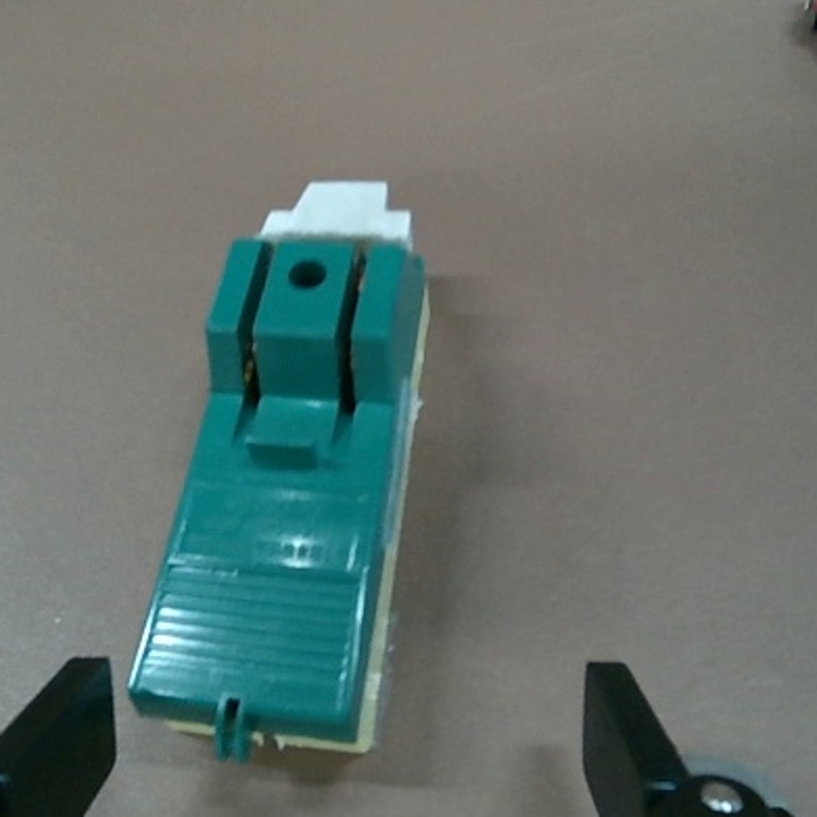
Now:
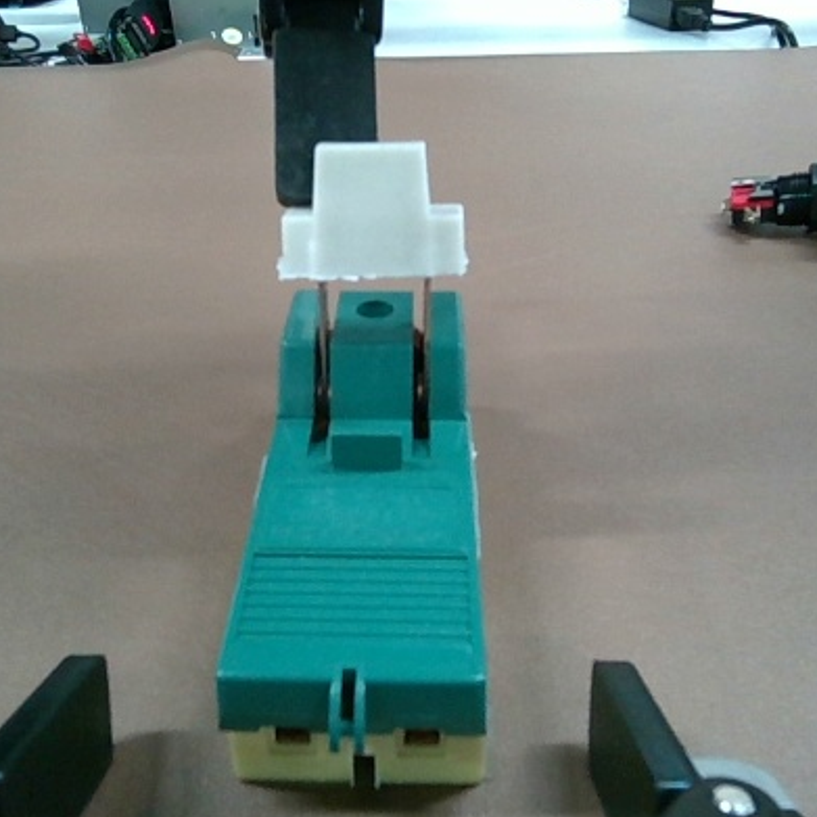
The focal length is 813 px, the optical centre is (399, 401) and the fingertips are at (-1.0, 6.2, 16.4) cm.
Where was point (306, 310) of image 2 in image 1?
[236, 277]
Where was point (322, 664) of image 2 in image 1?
[213, 689]
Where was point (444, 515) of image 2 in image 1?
[343, 530]
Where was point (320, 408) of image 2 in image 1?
[250, 385]
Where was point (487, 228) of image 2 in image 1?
[514, 29]
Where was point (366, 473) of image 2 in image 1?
[283, 471]
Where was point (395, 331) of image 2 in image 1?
[322, 310]
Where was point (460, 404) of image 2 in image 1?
[391, 383]
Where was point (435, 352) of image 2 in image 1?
[358, 342]
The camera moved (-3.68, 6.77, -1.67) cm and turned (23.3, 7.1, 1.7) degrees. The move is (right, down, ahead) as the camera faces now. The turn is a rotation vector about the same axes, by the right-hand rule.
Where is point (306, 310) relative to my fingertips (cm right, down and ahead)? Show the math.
Same point in image 1: (236, 277)
Lens distortion: small
With the camera's turn undone = (236, 277) rotated by (-23.3, -7.1, -1.7) degrees = (123, 622)
Disparity in y = 622 - 310 = 312 px
Pixels from centre = 622 - 401 = 221 px
Depth = (focal length * move down - pixels from centre * move ahead) / disparity = (813 * 6.77 - 221 * (-1.67)) / 312 = (5504.01 - (-369.07)) / 312 = 5873.08 / 312 = 18.8 cm
Right of the camera = (x - centre x) * depth / focal length = (306 - 399) * 18.8 / 813 = -2.2 cm
Down from the camera = (y - centre y) * depth / focal length = (310 - 401) * 18.8 / 813 = -2.1 cm
Offset = (right, down, depth) - fingertips = (-2.2, -2.1, 18.8) - (-1.0, 6.2, 16.4) = (-1.2, -8.3, 2.4) cm
Between the fingers? no
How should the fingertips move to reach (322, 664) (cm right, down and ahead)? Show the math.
Same point in image 1: (213, 689)
Lens distortion: small
With the camera's turn undone = (213, 689) rotated by (-23.3, -7.1, -1.7) degrees = (46, 1191)
Disparity in y = 1191 - 664 = 527 px
Pixels from centre = 1191 - 401 = 790 px
Depth = (focal length * move down - pixels from centre * move ahead) / disparity = (813 * 6.77 - 790 * (-1.67)) / 527 = (5504.01 - (-1319.3)) / 527 = 6823.31 / 527 = 12.9 cm
Right of the camera = (x - centre x) * depth / focal length = (322 - 399) * 12.9 / 813 = -1.2 cm
Down from the camera = (y - centre y) * depth / focal length = (664 - 401) * 12.9 / 813 = 4.2 cm
Offset = (right, down, depth) - fingertips = (-1.2, 4.2, 12.9) - (-1.0, 6.2, 16.4) = (-0.2, -2.0, -3.5) cm
Between the fingers? no
